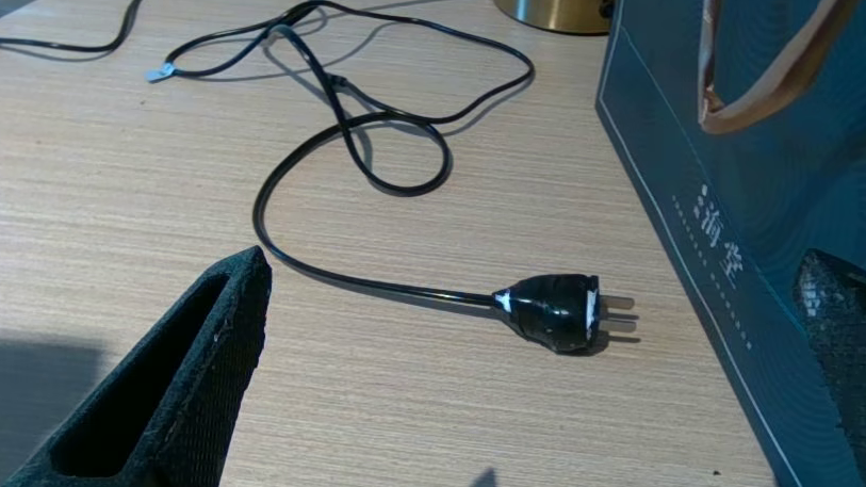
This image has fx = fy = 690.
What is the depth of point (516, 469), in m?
0.258
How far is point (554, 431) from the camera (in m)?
0.270
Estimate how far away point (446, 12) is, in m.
0.510
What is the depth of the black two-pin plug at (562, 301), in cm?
29.7
